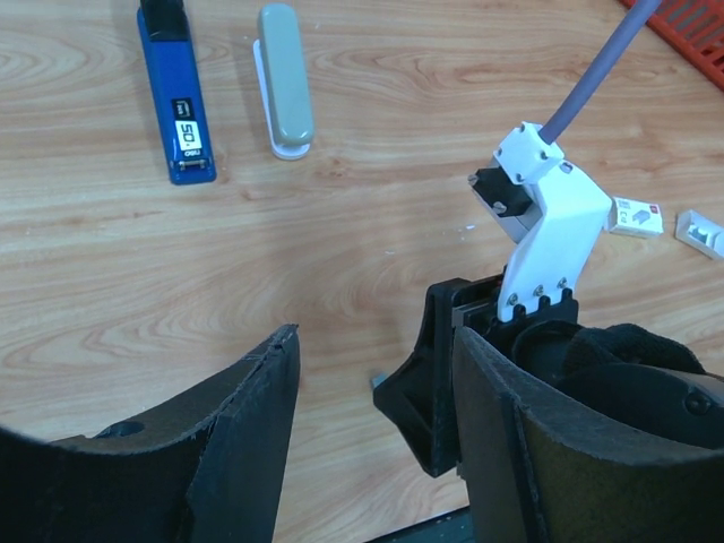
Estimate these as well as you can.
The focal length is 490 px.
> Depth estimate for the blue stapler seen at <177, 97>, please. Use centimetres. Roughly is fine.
33 cm.
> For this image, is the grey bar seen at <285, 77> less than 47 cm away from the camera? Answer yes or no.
Yes.
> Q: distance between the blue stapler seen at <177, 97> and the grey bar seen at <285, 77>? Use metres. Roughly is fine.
0.08 m.
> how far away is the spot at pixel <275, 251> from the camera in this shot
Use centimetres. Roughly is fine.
37 cm.
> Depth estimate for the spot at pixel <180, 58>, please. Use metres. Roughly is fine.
0.33 m.
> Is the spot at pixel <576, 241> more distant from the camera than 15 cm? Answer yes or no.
Yes.
